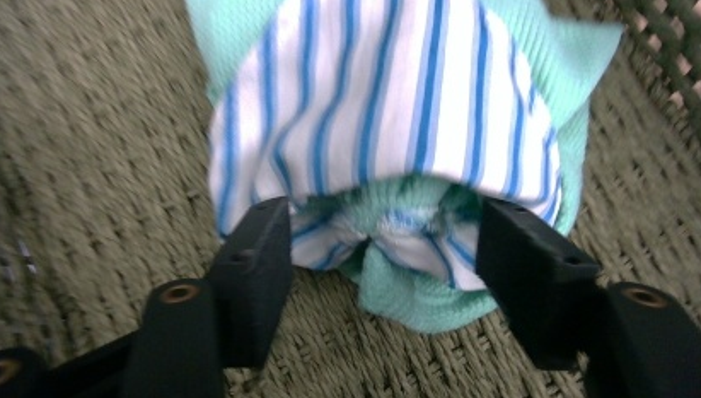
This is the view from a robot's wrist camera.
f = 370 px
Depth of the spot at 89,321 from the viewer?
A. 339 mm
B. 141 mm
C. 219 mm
B
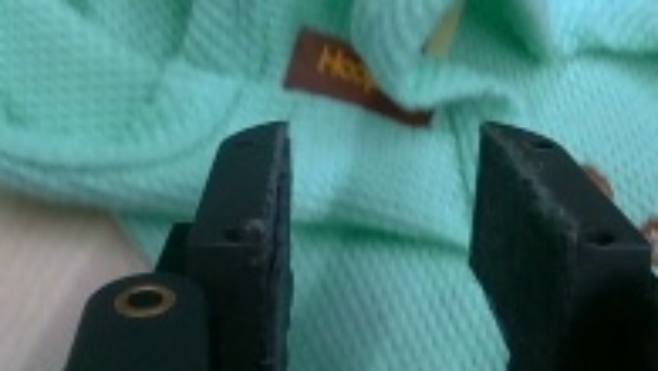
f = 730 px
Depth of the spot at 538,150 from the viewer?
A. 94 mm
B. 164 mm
A
